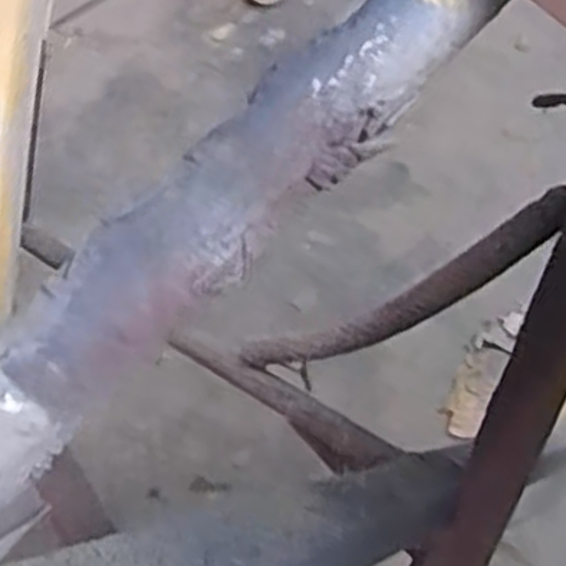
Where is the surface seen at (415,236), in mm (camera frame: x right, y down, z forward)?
(180, -63, 1315)

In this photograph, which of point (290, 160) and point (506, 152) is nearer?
point (290, 160)

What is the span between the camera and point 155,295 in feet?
0.615

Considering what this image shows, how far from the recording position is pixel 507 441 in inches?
24.25

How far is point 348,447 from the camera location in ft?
2.225

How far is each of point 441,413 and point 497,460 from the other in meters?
0.577

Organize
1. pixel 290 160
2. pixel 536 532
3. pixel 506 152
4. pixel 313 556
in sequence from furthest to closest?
1. pixel 506 152
2. pixel 536 532
3. pixel 313 556
4. pixel 290 160

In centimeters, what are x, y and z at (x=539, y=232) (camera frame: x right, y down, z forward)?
(14.8, -2.9, 55.8)

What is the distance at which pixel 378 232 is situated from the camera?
131.5 cm

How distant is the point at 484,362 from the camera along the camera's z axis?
3.961 ft

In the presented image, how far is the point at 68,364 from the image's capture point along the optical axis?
17.9cm

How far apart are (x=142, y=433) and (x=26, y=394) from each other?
1059mm

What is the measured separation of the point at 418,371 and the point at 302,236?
24.1cm

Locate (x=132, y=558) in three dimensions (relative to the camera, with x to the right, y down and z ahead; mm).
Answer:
(-56, 103, 364)

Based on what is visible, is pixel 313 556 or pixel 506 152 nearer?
pixel 313 556

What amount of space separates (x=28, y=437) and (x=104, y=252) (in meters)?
0.038

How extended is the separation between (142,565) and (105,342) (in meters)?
0.203

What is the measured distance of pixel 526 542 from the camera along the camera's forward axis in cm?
108.9

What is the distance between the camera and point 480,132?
4.583ft

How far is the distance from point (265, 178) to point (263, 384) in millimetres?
523

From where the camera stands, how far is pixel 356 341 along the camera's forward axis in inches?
25.89

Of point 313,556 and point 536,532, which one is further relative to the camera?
point 536,532

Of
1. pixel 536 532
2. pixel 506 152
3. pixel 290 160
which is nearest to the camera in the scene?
pixel 290 160
